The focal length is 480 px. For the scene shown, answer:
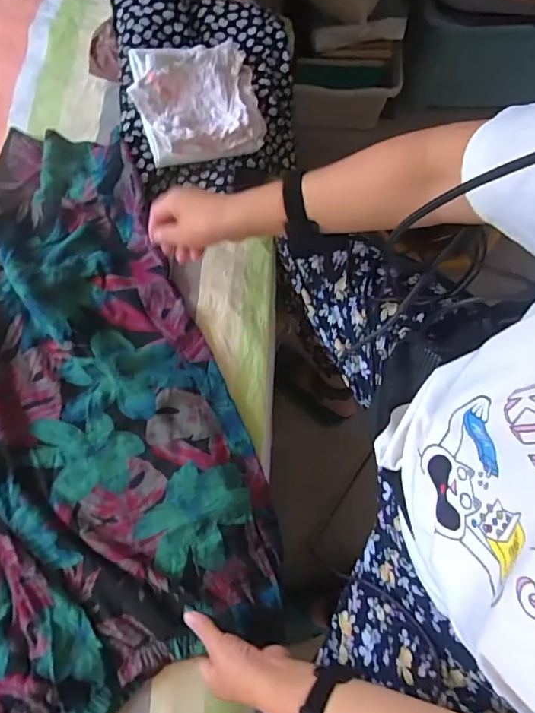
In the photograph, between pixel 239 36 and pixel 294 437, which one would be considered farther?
pixel 294 437

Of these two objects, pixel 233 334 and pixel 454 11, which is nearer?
pixel 233 334

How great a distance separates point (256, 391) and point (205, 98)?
0.418 m

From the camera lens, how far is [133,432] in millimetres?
625

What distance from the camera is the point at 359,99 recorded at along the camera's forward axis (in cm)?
120.6

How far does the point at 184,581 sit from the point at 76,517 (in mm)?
154

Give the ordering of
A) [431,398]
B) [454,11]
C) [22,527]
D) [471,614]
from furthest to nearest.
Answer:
[454,11], [22,527], [431,398], [471,614]

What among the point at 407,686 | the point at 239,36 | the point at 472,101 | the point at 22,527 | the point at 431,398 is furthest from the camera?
the point at 472,101

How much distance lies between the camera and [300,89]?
115.3 centimetres

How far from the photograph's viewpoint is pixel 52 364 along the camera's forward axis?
2.086ft

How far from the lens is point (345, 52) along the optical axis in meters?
1.069

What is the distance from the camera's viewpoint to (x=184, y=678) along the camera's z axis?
594mm

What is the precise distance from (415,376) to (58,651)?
49.4 cm

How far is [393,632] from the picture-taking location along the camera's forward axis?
1.737 ft

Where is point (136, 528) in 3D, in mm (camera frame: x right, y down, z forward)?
(-161, 212, 591)

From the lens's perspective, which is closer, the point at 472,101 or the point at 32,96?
the point at 32,96

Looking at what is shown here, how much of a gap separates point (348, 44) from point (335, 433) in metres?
0.862

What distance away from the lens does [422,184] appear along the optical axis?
0.410 meters

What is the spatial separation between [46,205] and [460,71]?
3.529ft

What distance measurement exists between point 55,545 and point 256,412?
11.39 inches

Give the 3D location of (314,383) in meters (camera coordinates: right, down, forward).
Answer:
(0.097, 0.056, 0.983)

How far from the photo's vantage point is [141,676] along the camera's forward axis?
0.542 metres

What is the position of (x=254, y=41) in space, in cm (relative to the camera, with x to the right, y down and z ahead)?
(-1.9, -47.1, 71.4)
